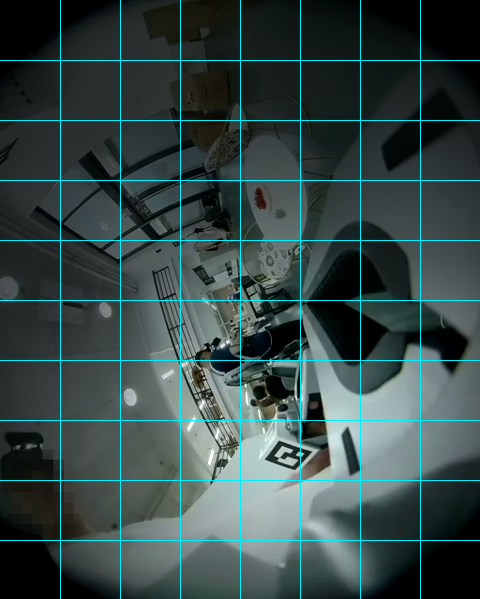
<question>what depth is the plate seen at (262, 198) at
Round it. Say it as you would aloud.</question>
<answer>fifty-four centimetres</answer>
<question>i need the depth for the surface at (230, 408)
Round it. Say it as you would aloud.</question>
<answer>four hundred eighteen centimetres</answer>
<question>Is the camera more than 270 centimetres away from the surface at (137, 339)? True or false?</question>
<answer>true</answer>
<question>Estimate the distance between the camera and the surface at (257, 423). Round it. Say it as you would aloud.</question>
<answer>four hundred thirty centimetres</answer>
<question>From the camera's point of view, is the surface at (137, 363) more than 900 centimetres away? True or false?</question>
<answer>false</answer>
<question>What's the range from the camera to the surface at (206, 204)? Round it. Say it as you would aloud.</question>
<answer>three hundred eighty-one centimetres</answer>
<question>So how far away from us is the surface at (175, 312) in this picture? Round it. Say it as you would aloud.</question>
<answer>four hundred eighty-one centimetres</answer>
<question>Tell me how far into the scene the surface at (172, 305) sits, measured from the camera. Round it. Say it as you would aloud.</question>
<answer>four hundred eighty-seven centimetres</answer>
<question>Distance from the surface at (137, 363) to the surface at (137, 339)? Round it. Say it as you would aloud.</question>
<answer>eighty-five centimetres</answer>
